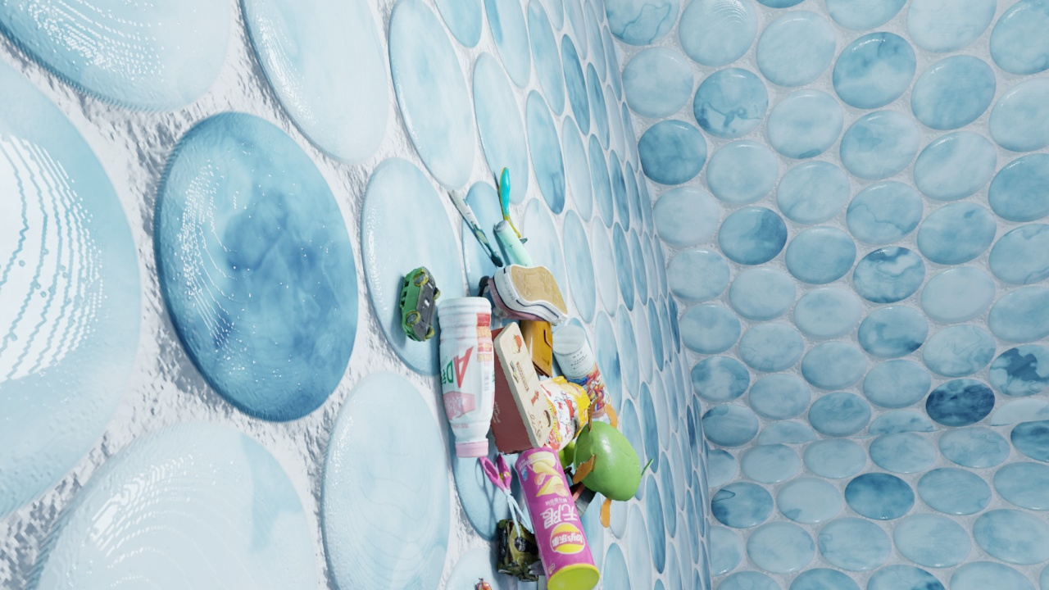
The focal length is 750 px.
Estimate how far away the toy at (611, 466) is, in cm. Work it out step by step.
Opposite edges: (653, 460), (600, 520)
True span across the view ≈ 13.8 cm
Span in the image = √((653 - 600)² + (520 - 460)²) = 80 px
Distance from the camera = focal length · true span / span in the image = 750 · 13.8 / 80 = 129.4 cm
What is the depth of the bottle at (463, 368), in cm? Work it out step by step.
Opposite edges: (464, 297), (470, 458)
True span across the view ≈ 20.2 cm
Span in the image = √((470 - 464)² + (458 - 297)²) = 161 px
Distance from the camera = focal length · true span / span in the image = 750 · 20.2 / 161 = 94.1 cm
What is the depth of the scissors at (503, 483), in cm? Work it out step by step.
Opposite edges: (485, 456), (530, 533)
True span across the view ≈ 12.2 cm
Span in the image = √((530 - 485)² + (533 - 456)²) = 89 px
Distance from the camera = focal length · true span / span in the image = 750 · 12.2 / 89 = 102.8 cm
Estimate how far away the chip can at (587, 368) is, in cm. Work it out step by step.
Opposite edges: (562, 325), (601, 420)
True span across the view ≈ 20.2 cm
Span in the image = √((601 - 562)² + (420 - 325)²) = 103 px
Distance from the camera = focal length · true span / span in the image = 750 · 20.2 / 103 = 147.1 cm
